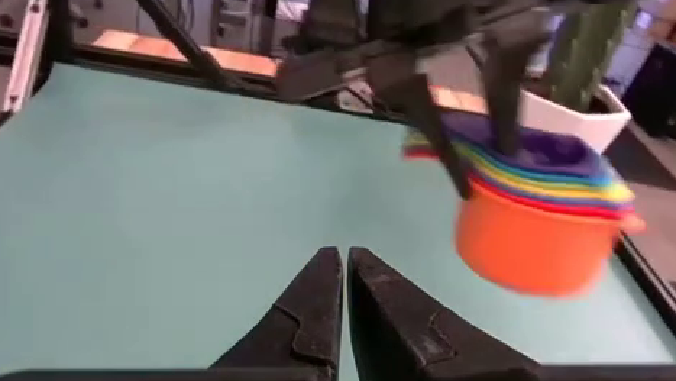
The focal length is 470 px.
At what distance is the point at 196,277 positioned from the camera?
0.407m

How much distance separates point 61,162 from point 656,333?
633mm

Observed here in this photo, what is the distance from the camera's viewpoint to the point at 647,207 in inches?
90.54

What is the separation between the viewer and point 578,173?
0.819 ft

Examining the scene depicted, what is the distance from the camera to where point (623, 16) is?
0.499 meters

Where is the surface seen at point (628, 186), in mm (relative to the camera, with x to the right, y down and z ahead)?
(1455, -21, 2442)

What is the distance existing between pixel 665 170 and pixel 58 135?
3.001 metres

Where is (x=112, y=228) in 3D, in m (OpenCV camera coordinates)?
(-0.213, 0.035, 0.431)

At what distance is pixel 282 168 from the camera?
1.850 feet

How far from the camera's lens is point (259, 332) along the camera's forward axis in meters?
0.066

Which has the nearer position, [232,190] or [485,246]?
[485,246]

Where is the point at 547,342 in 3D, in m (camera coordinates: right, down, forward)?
(0.190, 0.139, 0.437)

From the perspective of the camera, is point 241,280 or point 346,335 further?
point 241,280

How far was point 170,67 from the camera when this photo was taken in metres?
0.707

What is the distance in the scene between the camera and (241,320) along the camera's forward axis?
38.2 centimetres

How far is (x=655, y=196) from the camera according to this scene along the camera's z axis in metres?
2.405

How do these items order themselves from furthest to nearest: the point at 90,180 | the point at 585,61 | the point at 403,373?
the point at 585,61 → the point at 90,180 → the point at 403,373

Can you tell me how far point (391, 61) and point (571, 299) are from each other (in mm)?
371

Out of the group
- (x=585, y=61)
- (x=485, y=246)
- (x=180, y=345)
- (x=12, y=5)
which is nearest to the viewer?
(x=485, y=246)

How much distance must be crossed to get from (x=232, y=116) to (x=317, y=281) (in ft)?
1.904

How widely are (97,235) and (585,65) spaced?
0.534 metres

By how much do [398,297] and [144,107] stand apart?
1.987 ft
